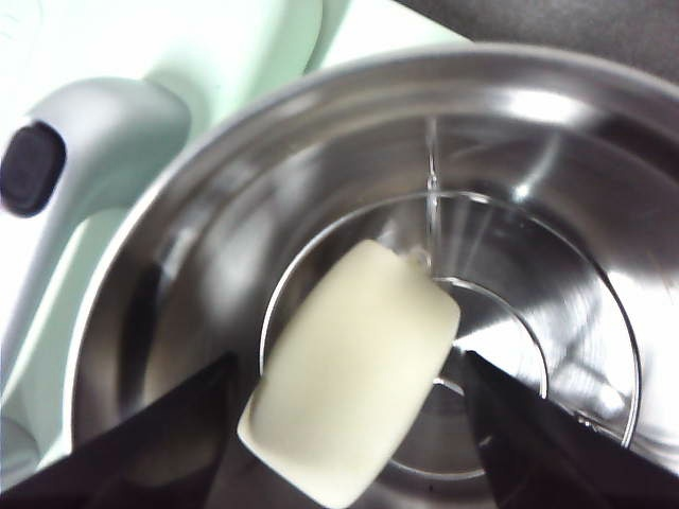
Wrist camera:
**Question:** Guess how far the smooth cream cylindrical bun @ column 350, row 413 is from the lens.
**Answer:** Approximately 10.5 cm.

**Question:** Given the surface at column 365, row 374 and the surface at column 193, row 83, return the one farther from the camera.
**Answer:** The surface at column 193, row 83.

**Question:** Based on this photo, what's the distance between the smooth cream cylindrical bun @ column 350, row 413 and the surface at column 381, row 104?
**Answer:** Approximately 6.6 cm.

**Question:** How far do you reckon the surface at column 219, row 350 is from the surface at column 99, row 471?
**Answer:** Approximately 5.8 cm.

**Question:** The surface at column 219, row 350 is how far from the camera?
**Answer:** Approximately 13.0 cm.

